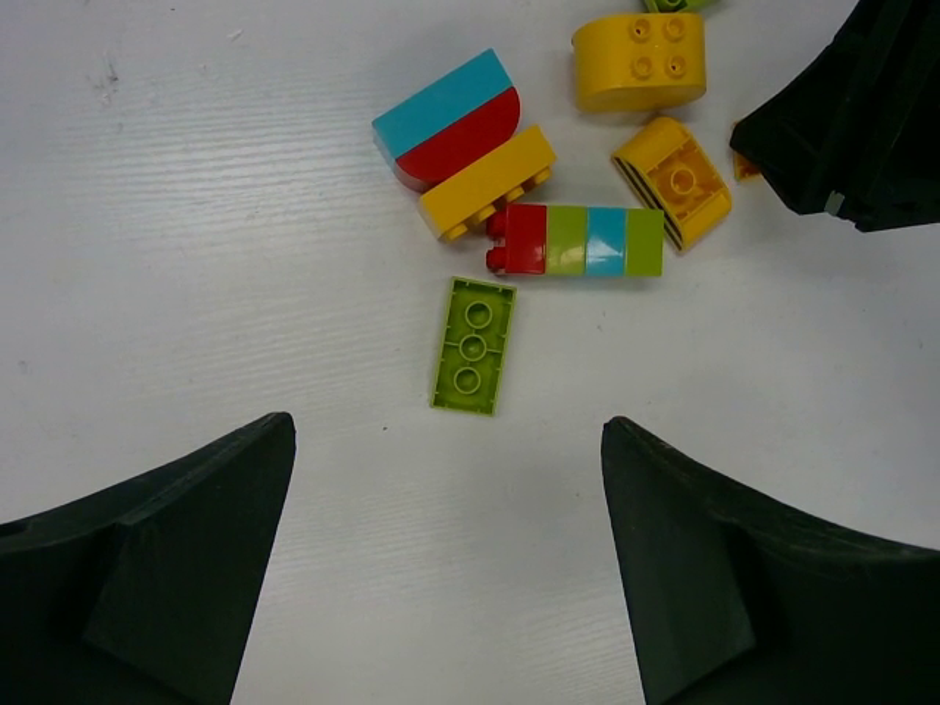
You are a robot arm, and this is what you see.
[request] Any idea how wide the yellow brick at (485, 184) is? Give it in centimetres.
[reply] 2.1 centimetres.
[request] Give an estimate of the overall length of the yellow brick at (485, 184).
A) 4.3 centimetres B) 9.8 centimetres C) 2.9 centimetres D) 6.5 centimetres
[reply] D
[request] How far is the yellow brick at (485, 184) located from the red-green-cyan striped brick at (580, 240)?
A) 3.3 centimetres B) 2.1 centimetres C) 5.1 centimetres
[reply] C
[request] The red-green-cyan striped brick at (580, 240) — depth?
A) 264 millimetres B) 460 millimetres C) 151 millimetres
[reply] A
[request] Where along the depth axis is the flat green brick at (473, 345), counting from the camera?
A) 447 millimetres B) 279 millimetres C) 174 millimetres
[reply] B
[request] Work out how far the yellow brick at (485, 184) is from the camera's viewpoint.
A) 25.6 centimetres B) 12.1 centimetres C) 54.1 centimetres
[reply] A
